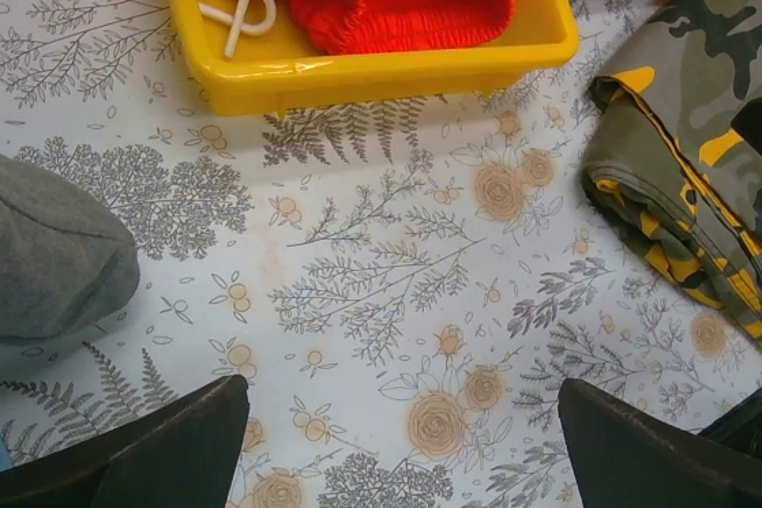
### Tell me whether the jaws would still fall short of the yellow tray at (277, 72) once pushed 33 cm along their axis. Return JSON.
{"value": false}

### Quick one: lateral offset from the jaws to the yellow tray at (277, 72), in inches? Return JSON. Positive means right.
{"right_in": -2.6}

